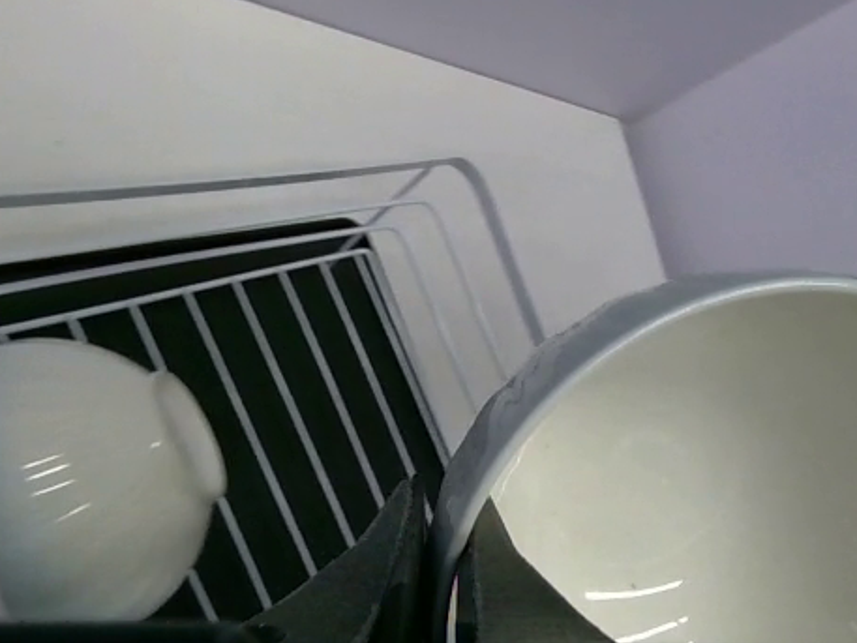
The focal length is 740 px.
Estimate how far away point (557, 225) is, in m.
0.76
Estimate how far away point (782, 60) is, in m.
0.84
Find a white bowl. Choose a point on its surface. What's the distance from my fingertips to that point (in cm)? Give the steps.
Where the fingertips would meet: at (450, 502), depth ≈ 14.9 cm
White bowl: at (79, 458), depth ≈ 23.7 cm
Forward = object depth − fingertip depth = 23.7 − 14.9 = 8.8 cm
Right of the fingertips ≈ -12.4 cm
Down from the fingertips ≈ -0.4 cm
Distance = √(forward² + right² + down²) = √(8.8² + (-12.4)² + (-0.4)²) = 15.2 cm
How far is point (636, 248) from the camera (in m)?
0.88
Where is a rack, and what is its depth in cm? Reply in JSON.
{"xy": [409, 237], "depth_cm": 59.2}
